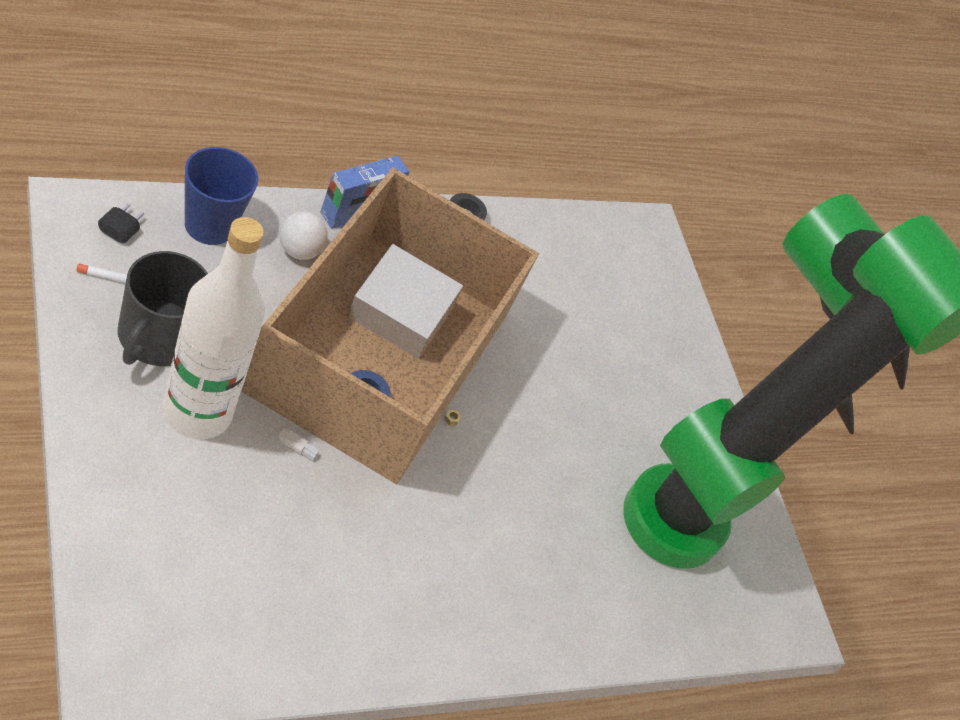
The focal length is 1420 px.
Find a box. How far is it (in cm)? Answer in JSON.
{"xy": [405, 301], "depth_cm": 163.8}
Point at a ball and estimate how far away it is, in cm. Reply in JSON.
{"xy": [303, 235], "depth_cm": 165.4}
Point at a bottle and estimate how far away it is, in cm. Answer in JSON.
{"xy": [216, 340], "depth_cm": 137.2}
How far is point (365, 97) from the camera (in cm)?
327.8
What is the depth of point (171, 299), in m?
1.592
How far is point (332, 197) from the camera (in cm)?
171.4
